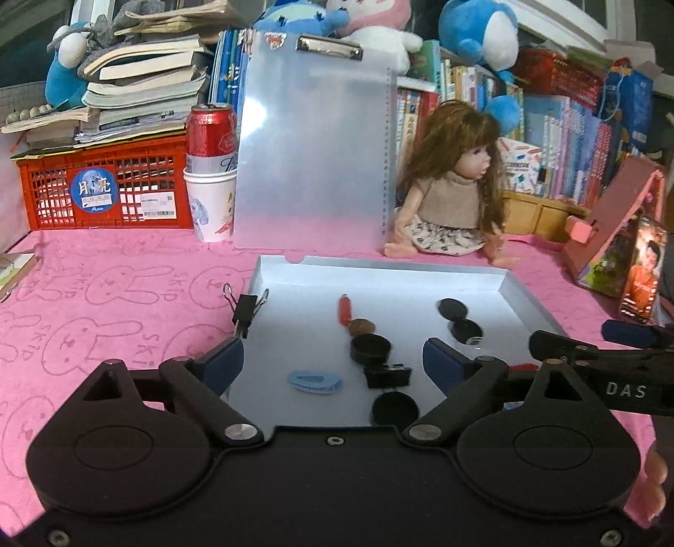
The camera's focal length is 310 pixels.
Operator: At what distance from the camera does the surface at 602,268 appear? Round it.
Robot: 38 cm
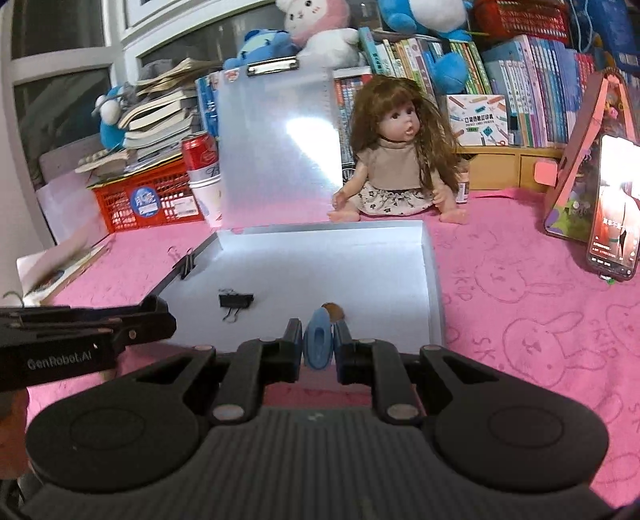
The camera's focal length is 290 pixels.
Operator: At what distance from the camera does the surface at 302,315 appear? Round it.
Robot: 29 cm
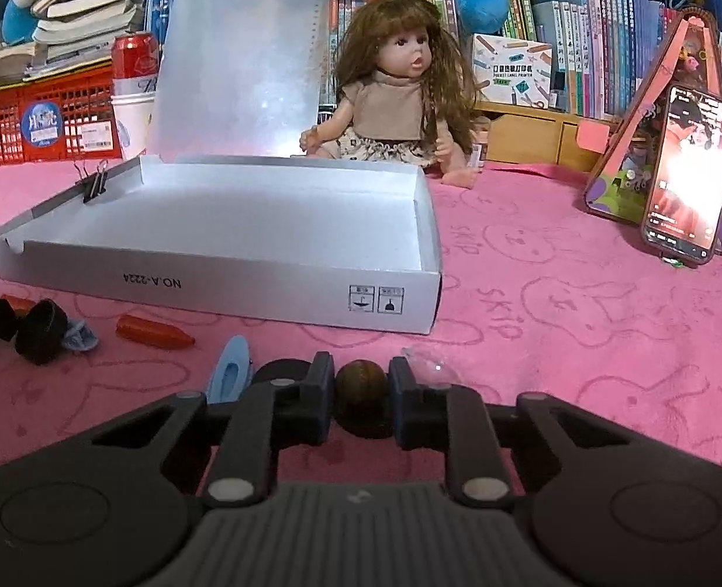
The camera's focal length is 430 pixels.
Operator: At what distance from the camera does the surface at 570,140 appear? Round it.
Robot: 55 cm
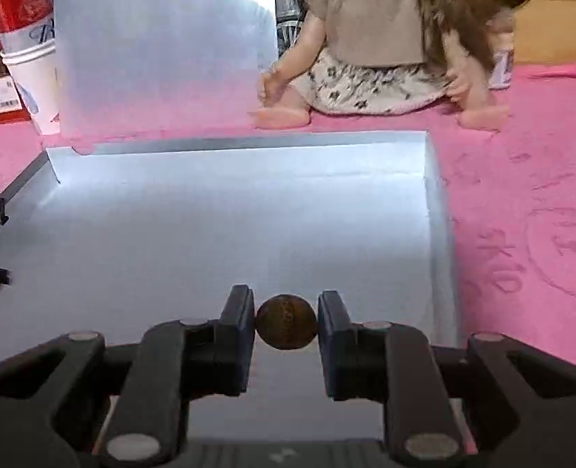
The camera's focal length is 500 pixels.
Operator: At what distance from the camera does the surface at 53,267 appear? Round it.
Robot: 31 cm
